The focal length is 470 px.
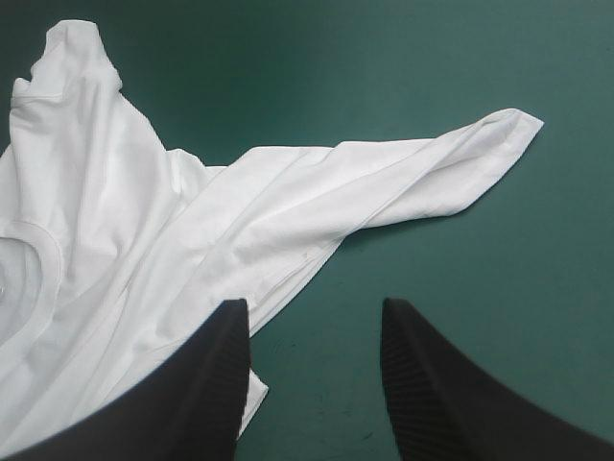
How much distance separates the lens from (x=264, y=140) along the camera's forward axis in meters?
0.533

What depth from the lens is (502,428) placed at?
0.217 ft

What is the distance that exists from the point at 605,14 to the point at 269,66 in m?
0.409

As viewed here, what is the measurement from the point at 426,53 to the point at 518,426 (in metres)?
0.563

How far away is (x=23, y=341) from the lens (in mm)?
436

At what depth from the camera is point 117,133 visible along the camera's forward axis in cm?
55.4

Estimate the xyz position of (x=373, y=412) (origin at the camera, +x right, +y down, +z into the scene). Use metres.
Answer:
(0.054, 0.161, 0.377)

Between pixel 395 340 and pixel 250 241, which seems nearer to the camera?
pixel 395 340

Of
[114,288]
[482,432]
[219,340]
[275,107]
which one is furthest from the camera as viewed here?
[275,107]

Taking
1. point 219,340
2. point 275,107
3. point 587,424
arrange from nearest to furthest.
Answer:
1. point 219,340
2. point 587,424
3. point 275,107

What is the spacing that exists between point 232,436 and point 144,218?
0.418 metres

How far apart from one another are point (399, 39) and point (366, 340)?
1.236ft

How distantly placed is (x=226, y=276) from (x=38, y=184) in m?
0.249

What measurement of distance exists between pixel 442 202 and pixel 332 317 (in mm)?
157

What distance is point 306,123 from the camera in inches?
21.23

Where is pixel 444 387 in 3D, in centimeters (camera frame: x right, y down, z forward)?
(2.3, 2.9, 7.9)

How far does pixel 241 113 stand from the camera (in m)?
0.558

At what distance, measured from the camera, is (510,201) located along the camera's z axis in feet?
1.508

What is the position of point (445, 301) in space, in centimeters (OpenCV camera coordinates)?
(12.2, 8.1, 41.7)

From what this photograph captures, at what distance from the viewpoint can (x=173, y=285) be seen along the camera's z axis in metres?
0.452

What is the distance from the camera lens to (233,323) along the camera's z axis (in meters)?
0.103

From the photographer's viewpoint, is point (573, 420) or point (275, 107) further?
point (275, 107)

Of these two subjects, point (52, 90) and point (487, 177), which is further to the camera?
point (52, 90)
